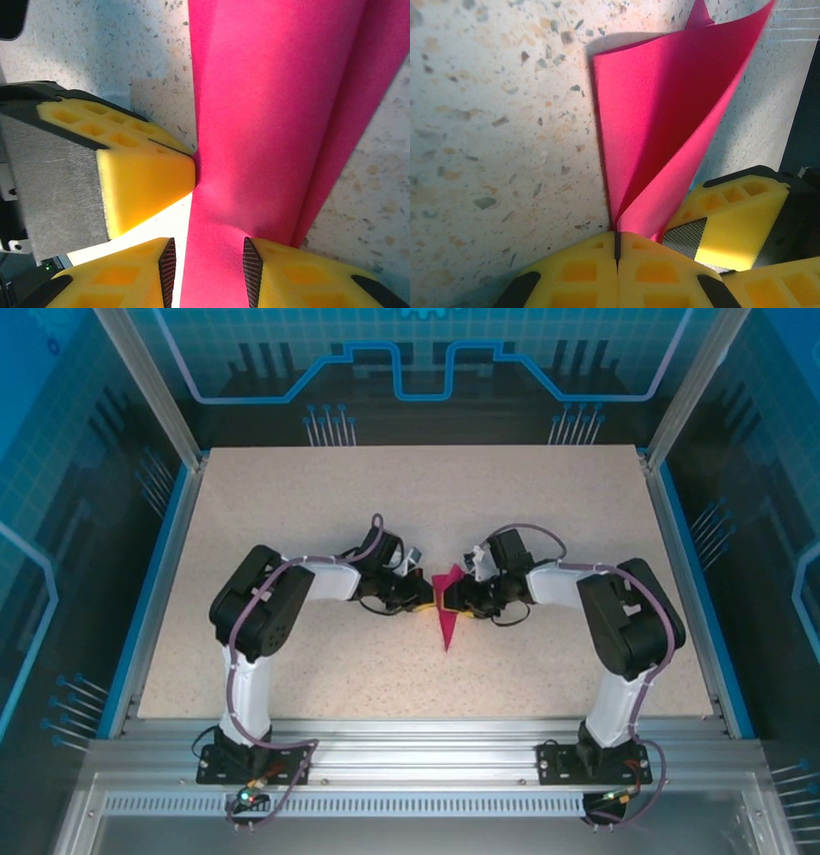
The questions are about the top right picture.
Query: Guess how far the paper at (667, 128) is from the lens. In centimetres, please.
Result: 8.9 cm
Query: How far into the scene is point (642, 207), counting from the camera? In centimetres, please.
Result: 9.7 cm
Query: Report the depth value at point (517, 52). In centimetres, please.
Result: 5.0 cm
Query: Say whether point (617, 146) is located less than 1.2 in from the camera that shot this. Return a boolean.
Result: False
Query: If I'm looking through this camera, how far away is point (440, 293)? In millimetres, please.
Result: 51 mm
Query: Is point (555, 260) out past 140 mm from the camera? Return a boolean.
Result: False
